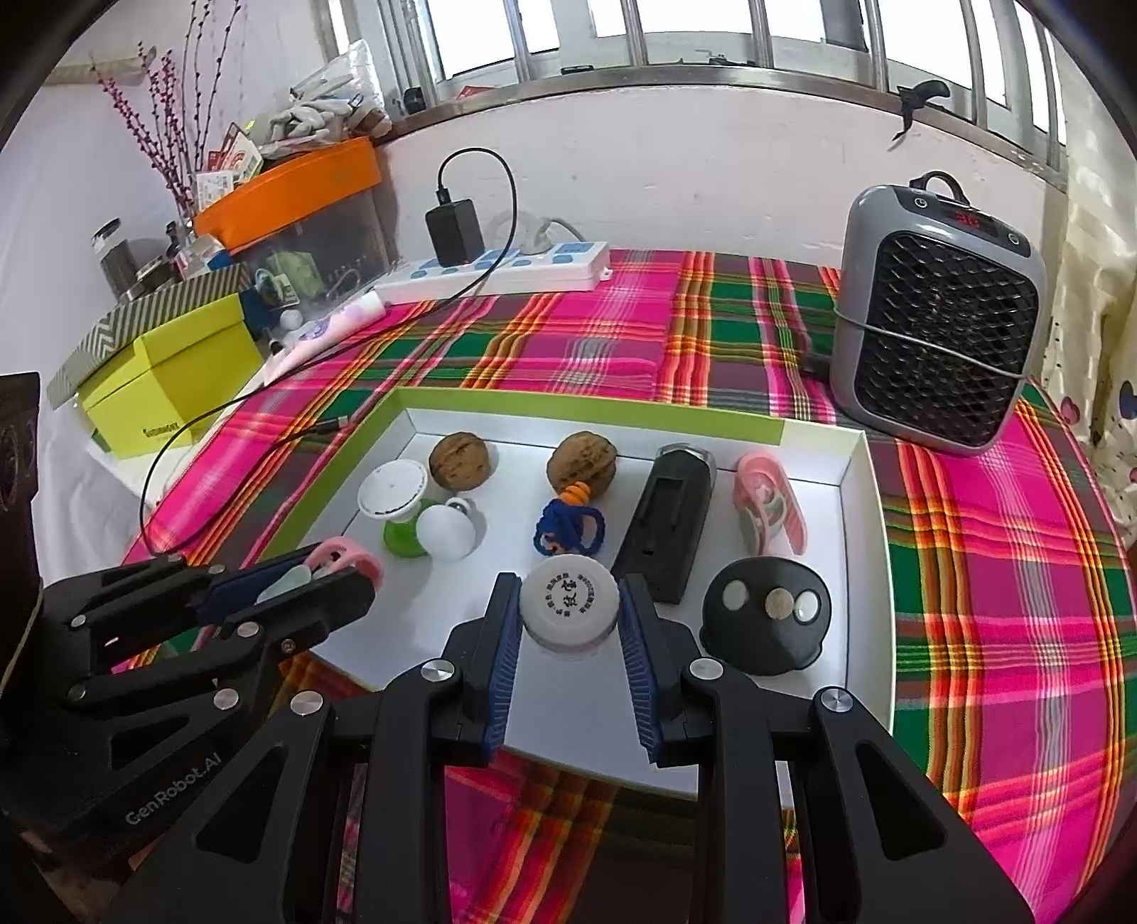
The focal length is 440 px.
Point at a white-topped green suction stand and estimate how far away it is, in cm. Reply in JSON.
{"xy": [393, 498], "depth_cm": 17.1}
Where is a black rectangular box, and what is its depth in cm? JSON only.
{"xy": [665, 519], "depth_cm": 16.0}
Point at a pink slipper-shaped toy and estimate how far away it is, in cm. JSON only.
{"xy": [772, 509], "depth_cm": 15.6}
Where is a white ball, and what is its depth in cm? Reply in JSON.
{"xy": [448, 534], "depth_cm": 17.3}
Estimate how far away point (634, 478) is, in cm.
19.9
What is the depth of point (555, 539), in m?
0.17
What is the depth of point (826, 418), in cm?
20.6
